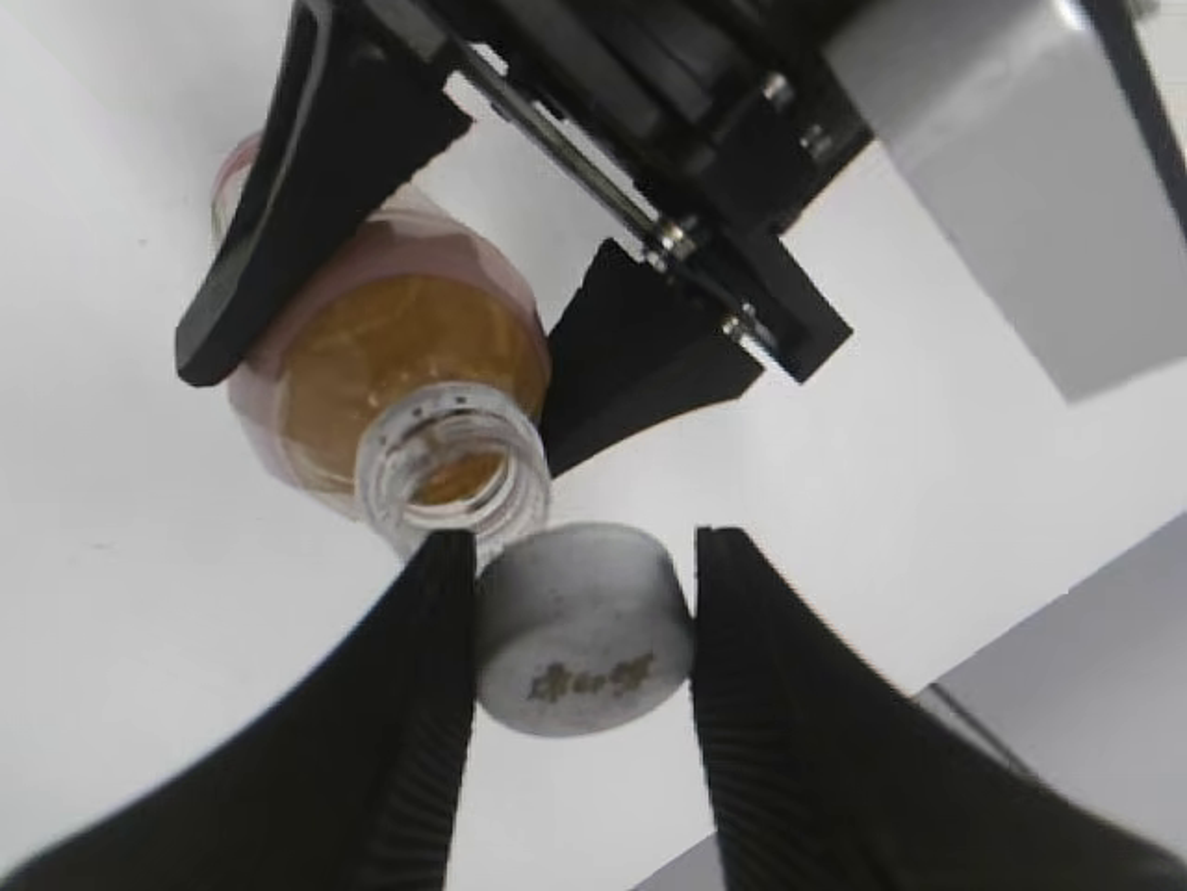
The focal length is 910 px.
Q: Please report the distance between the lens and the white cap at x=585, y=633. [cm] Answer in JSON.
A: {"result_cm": 10.5}
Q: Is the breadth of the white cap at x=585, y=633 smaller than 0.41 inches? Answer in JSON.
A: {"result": false}
